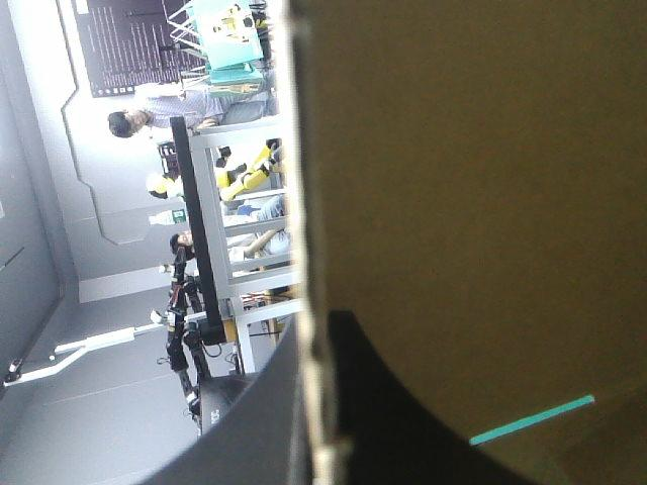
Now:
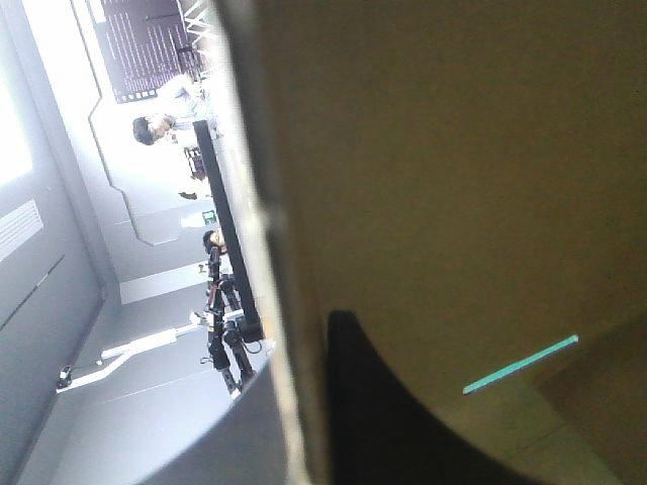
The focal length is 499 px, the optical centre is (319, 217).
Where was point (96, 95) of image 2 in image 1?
[72, 87]
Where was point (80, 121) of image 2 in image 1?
[53, 112]
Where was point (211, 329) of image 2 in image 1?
[172, 329]
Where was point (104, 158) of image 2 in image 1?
[75, 151]
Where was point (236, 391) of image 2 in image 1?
[191, 394]
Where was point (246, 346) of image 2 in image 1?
[205, 348]
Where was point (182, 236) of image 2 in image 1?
[149, 236]
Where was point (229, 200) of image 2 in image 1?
[201, 200]
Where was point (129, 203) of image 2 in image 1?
[97, 199]
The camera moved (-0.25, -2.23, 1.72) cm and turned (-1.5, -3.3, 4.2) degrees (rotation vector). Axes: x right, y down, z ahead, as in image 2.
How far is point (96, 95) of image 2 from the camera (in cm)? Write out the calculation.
In image 1: (72, 87)
Lens distortion: small
Without the rotation = (72, 87) rotated by (1.5, 3.3, -4.2) degrees = (96, 94)
Shift in y = 94 - 95 = -1 px, too small to triangulate
Estimated depth ~ 505.2 cm
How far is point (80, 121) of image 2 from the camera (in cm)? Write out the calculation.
In image 1: (53, 112)
Lens distortion: small
Without the rotation = (53, 112) rotated by (1.5, 3.3, -4.2) degrees = (80, 120)
Shift in y = 120 - 121 = -1 px, too small to triangulate
Estimated depth ~ 510.8 cm
